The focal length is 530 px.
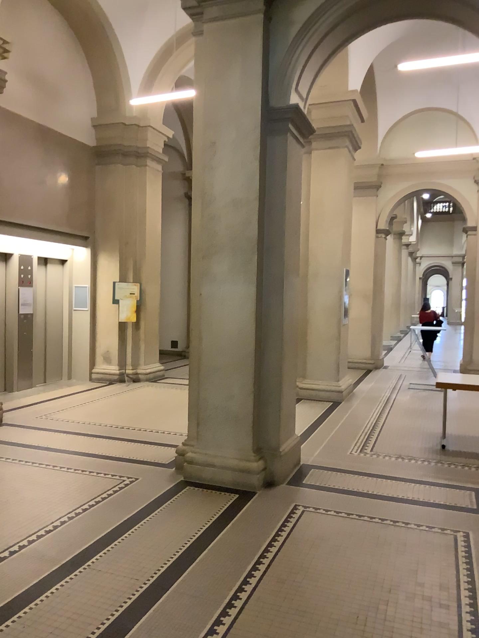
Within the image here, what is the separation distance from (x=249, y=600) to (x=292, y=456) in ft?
6.67

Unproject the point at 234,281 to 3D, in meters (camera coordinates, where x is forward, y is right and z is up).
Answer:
(4.51, -0.03, 0.26)

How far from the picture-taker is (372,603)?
2787 millimetres

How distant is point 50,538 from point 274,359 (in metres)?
2.19

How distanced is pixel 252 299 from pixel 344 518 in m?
1.84

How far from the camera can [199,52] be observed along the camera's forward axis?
181 inches

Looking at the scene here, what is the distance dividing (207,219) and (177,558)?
2.69 meters

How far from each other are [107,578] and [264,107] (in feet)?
12.1

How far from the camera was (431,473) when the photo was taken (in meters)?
4.73

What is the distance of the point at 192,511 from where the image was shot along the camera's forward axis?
12.8 feet

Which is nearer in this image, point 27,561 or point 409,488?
point 27,561

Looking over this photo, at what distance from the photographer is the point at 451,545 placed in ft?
11.2

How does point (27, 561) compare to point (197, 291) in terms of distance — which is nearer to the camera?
point (27, 561)

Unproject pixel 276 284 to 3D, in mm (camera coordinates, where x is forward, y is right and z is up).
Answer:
(4539, 329, 239)

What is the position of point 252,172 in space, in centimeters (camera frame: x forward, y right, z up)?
(443, 11, 117)

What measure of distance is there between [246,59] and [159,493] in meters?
3.62

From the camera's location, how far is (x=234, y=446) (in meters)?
4.55

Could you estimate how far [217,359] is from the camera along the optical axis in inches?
181

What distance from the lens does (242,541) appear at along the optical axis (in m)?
3.44

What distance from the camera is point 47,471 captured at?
181 inches
